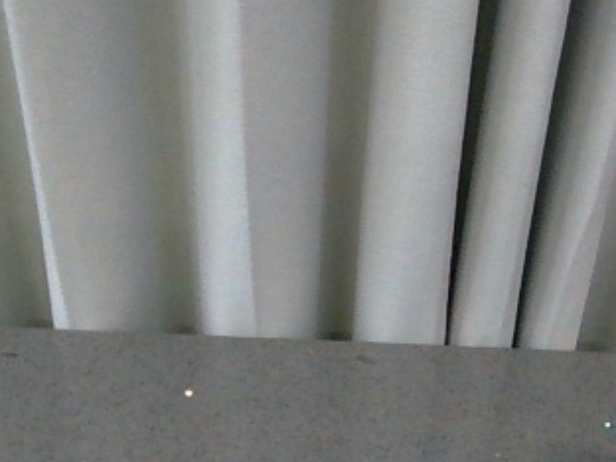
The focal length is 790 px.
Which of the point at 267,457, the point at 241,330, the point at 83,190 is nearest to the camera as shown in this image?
the point at 267,457

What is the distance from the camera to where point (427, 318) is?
653 millimetres

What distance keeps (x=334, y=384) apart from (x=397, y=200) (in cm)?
14.8

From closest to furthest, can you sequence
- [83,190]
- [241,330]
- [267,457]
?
[267,457], [83,190], [241,330]

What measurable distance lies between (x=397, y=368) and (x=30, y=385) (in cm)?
28.2

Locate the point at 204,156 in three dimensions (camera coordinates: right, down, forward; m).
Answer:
(-0.077, -0.054, 0.608)

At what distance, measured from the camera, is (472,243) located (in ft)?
2.05

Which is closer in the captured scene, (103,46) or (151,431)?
(151,431)

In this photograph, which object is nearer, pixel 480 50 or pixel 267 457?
pixel 267 457

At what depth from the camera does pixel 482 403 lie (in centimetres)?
58.0

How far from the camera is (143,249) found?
0.66m

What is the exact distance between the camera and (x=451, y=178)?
0.60 metres

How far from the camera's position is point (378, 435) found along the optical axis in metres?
0.54

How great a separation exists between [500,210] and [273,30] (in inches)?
8.41

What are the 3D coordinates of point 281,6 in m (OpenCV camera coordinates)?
(-0.017, -0.147, 0.546)

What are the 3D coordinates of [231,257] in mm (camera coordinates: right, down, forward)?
(-59, 22, 627)

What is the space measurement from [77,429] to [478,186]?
0.34 metres

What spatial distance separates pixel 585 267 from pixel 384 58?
0.750 ft

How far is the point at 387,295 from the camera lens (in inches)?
25.42

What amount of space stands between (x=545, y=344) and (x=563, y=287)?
2.32 inches

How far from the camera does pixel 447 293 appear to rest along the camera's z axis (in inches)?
25.63

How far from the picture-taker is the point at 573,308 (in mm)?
640

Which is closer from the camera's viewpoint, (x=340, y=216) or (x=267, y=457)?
(x=267, y=457)
